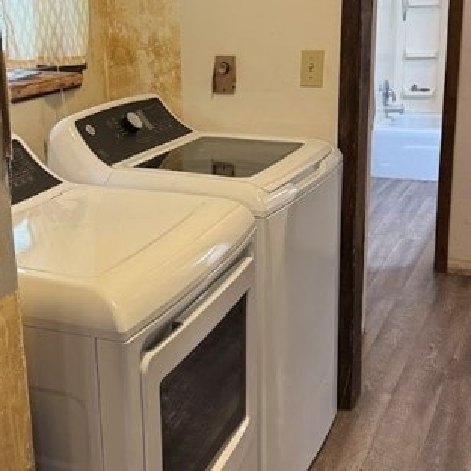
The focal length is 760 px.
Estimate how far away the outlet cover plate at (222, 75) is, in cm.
243.4
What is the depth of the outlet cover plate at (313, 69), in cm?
230.3
